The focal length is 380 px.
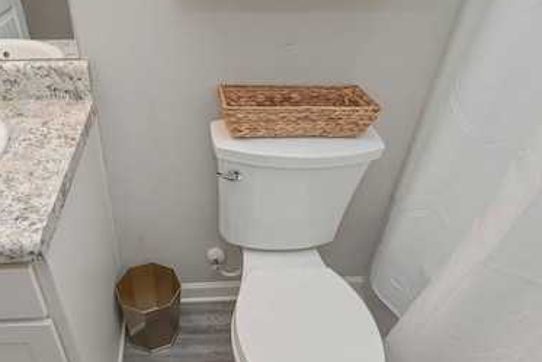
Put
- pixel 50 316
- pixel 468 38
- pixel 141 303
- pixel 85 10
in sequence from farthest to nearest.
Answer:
pixel 141 303, pixel 468 38, pixel 85 10, pixel 50 316

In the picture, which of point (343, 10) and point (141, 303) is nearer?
point (343, 10)

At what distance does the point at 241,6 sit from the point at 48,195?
0.62 metres

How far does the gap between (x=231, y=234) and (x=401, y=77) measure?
0.63 meters

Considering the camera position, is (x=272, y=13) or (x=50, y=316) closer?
(x=50, y=316)

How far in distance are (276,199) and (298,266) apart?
0.25m

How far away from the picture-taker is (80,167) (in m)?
0.83

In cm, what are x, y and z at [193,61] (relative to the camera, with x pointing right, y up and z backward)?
(-21, 30, -97)

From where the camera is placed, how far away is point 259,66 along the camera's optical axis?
3.35 feet

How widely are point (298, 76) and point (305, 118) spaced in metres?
0.16

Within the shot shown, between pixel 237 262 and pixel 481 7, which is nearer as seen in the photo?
pixel 481 7

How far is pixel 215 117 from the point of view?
107 cm

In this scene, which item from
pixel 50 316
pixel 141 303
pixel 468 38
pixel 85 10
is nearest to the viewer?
pixel 50 316

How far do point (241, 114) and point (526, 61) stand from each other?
560 mm

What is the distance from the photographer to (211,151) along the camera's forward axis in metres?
1.13

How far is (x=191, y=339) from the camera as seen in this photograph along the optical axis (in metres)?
1.36

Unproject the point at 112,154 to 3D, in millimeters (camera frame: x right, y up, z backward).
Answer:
(-473, 77, -1070)

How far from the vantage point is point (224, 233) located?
45.5 inches

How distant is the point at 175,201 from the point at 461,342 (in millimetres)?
839

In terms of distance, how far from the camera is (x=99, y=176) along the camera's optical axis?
3.37 feet

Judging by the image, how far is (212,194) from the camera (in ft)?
4.00

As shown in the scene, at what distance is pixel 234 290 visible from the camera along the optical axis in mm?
1507

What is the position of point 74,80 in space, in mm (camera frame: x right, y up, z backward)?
(-497, 252, -905)
